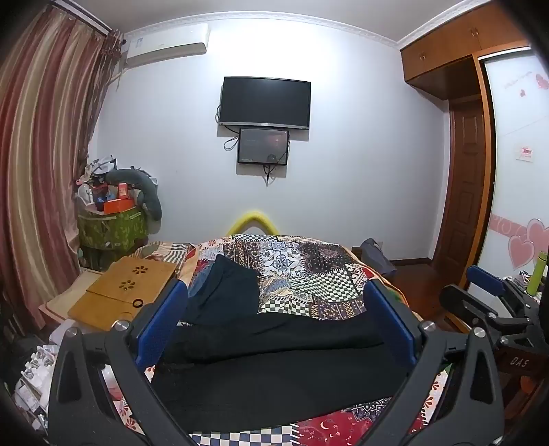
Is it the point at (x=426, y=337) or the point at (x=206, y=151) that's closer to the camera?
the point at (x=426, y=337)
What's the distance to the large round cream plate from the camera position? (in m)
no large round cream plate in this image
Roughly how far is the point at (x=173, y=66) from the point at (x=288, y=266) in the actual scene? (in m)
1.920 m
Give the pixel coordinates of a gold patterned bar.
not visible
Point to a dark TV, then give the depth in m.
(x=264, y=102), 1.486 m
Does the photo show a smaller screen? (Y/N)
Y
